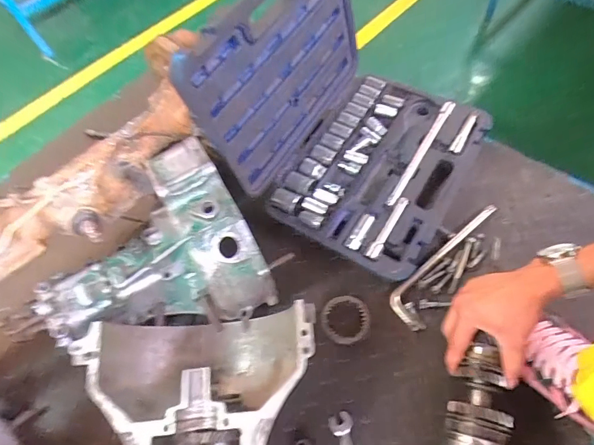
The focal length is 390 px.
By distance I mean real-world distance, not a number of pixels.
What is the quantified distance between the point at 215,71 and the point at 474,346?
19.56 inches

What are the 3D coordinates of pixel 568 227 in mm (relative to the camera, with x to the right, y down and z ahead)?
(443, 8, 632)

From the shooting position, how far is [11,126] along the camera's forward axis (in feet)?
5.123

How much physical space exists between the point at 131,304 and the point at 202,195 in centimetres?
19.9

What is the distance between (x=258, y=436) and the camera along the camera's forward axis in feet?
1.431

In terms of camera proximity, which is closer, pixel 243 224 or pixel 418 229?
pixel 243 224

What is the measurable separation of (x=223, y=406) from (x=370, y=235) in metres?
0.328

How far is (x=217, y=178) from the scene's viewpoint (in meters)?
0.546

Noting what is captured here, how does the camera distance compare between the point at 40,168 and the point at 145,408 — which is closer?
the point at 145,408

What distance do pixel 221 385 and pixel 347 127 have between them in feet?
1.604

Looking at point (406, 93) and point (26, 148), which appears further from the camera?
point (26, 148)

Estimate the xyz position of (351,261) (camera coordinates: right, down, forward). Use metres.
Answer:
(0.088, 0.063, 0.630)

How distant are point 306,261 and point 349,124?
27.1 cm

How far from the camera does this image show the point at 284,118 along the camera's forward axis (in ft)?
2.208

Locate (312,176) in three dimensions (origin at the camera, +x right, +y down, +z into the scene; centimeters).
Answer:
(2.7, -8.1, 68.4)

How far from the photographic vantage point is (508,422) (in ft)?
1.470

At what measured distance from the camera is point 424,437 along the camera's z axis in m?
0.517

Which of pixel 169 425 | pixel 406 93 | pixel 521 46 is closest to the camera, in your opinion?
pixel 169 425

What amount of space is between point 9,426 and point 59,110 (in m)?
1.211

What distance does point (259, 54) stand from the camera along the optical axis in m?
0.612

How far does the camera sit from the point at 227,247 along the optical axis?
538 millimetres

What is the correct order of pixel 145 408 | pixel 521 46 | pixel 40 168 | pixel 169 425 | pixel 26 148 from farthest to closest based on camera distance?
pixel 521 46 > pixel 26 148 > pixel 40 168 > pixel 145 408 > pixel 169 425

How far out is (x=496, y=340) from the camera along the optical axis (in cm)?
46.9
